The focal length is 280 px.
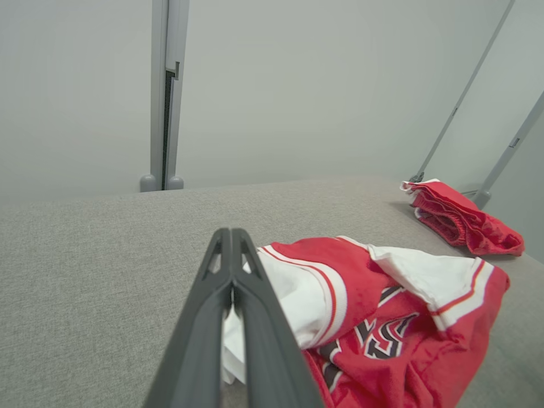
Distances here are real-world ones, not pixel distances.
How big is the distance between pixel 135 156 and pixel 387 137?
32.84 inches

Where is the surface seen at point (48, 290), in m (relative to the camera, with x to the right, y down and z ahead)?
(-0.183, 0.071, 0.201)

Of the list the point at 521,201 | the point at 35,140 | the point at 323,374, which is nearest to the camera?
the point at 323,374

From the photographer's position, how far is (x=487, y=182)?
119.4cm

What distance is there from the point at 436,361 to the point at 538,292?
331mm

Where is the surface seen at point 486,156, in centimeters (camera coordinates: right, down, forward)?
(82.2, -18.1, 115.1)

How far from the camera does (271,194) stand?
0.47 m

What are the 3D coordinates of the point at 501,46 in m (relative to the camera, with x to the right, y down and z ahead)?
(0.773, -0.531, 1.008)

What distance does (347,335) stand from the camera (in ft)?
0.67

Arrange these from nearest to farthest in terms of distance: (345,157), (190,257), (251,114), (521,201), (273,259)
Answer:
(273,259) < (190,257) < (251,114) < (345,157) < (521,201)

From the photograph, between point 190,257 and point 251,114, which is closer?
point 190,257

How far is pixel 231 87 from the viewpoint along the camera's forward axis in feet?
2.14

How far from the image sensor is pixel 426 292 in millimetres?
212

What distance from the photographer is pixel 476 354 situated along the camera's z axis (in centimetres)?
21.1

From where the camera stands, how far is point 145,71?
0.56 meters

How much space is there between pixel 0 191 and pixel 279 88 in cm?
67.8

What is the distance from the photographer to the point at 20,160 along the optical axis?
1.660ft

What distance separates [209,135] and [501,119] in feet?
3.52

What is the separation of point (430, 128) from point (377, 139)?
27.4cm

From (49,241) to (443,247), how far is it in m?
0.50

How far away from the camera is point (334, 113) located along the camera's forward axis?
2.791 feet

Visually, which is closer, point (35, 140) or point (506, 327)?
point (506, 327)
